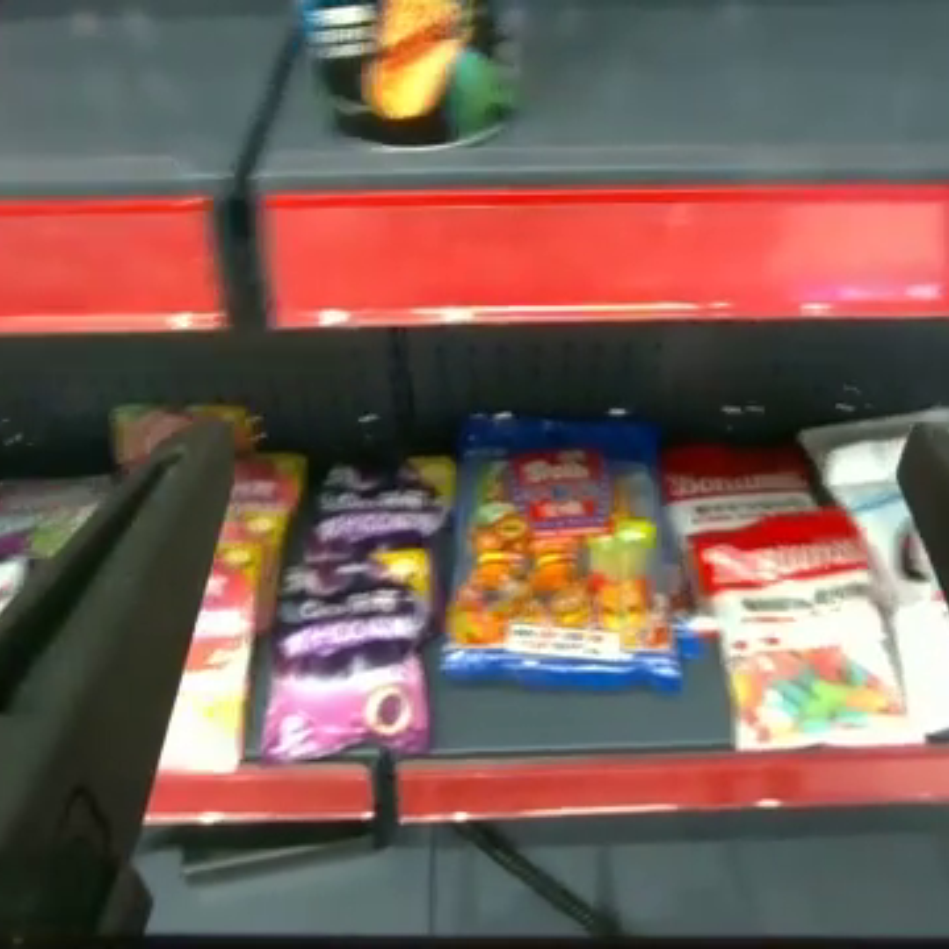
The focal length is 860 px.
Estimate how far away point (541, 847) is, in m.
0.903
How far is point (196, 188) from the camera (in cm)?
25.7
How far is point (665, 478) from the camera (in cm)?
71.2
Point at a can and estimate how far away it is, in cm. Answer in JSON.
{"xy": [412, 56], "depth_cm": 25.0}
